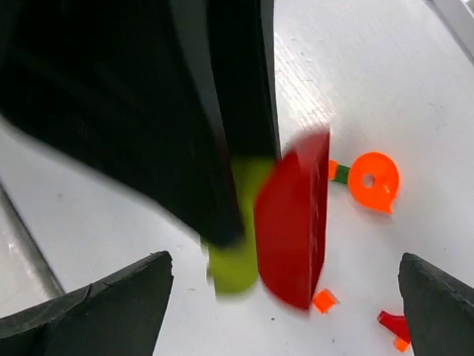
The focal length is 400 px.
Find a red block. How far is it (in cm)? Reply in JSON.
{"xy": [291, 201], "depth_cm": 12.2}
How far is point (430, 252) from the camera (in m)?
0.350
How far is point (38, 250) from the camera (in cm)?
38.7
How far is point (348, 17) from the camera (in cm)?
36.4
